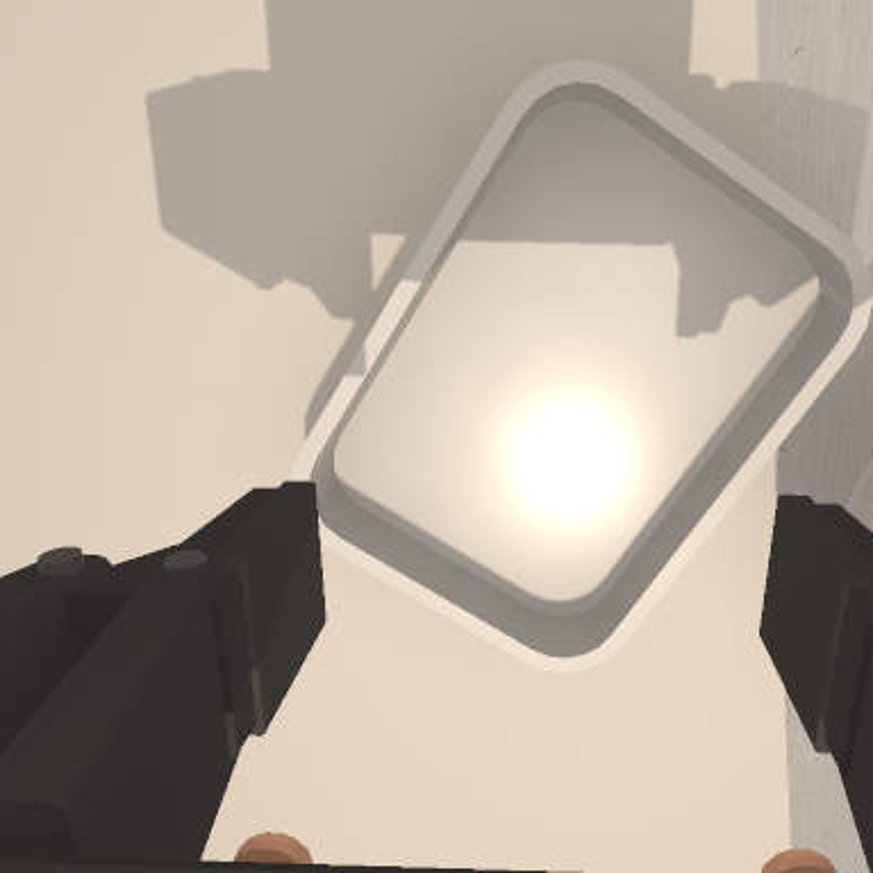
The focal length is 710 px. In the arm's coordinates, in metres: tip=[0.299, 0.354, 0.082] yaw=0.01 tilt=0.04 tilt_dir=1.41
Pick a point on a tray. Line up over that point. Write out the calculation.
Tray: pixel (580, 369)
Going straight down, the gripper lands at: (545, 415)
Error right in the image ≈ 0.010 m
Error up in the image ≈ 0.014 m
Image right, in the arm's axes = (cos(yaw), sin(yaw)) = (cos(0.01), sin(0.01)) = (1.000, 0.010)
Image up, in the arm's axes = (-sin(yaw), cos(yaw)) = (-0.010, 1.000)
Move = error right × image right + error up × image up = 0.010 × (1.000, 0.010) + 0.014 × (-0.010, 1.000) = (0.010, 0.014) m
New position = tip + move = (0.299, 0.354) + (0.010, 0.014) = (0.309, 0.368) m
Length of the move = √(0.010² + 0.014²) = 0.017 m
Lined up before moving (within 0.02 m)? 0.017 < 0.02, so yes
